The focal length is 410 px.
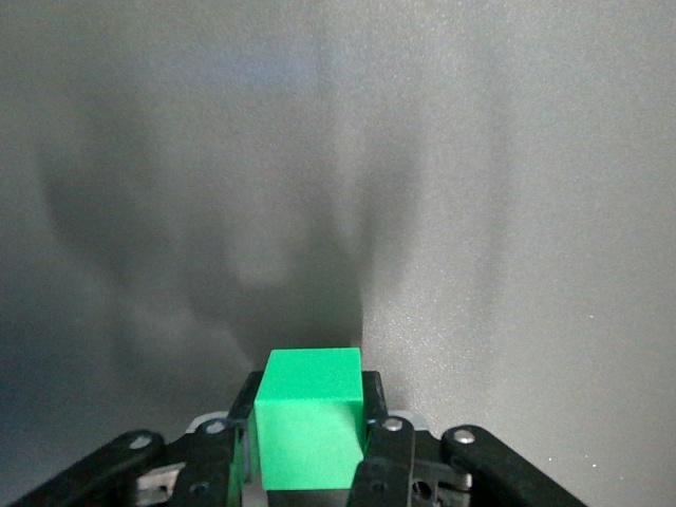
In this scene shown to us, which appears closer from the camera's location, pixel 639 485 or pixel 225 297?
pixel 225 297

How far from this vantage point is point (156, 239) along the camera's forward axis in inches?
6.40

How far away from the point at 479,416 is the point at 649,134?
13.7 cm

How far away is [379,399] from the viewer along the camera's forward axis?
13.5 cm

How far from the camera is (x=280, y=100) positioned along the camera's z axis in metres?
0.148

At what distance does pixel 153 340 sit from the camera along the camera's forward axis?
0.577ft

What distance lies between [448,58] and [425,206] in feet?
0.175

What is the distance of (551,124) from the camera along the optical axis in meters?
0.152

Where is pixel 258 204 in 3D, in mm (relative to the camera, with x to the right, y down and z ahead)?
(-32, -21, 159)

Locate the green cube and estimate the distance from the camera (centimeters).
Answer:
(310, 430), 13.6 centimeters

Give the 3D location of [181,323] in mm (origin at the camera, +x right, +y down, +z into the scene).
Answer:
(-68, 28, 174)

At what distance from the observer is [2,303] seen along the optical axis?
0.170 m

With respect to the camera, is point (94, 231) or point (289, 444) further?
point (94, 231)

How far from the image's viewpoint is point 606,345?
18.1 cm

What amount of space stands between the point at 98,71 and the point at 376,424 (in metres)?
0.152

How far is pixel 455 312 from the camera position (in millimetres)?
174

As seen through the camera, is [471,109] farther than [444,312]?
No

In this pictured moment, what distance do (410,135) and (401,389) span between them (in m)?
0.110
